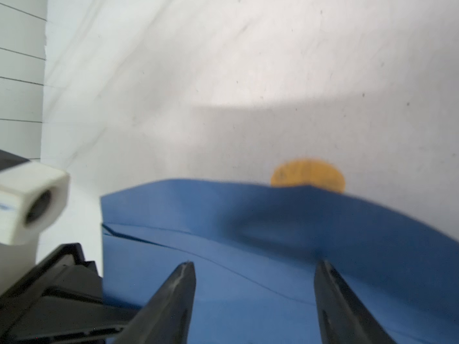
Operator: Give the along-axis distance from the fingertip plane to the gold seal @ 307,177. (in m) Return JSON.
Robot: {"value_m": 0.048}
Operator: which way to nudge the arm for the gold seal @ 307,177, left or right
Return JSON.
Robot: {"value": "right"}
